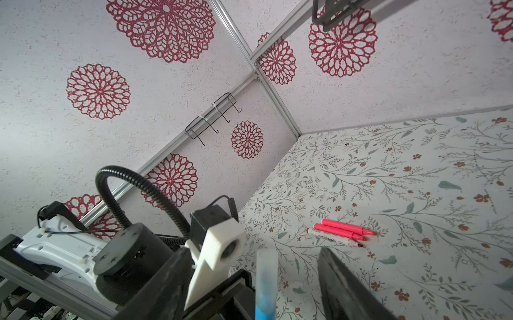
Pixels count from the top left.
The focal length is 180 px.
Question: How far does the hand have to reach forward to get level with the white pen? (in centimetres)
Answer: Along where the gripper points, the separation between its tips and the white pen is 20.7 centimetres.

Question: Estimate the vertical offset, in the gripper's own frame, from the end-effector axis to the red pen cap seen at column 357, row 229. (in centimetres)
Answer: In the end effector's frame, the vertical correction needed to align with the red pen cap seen at column 357, row 229 is 20.9 centimetres down.

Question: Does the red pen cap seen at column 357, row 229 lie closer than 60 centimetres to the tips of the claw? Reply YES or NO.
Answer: YES.

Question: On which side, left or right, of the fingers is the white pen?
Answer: The lateral correction needed for the white pen is to the right.

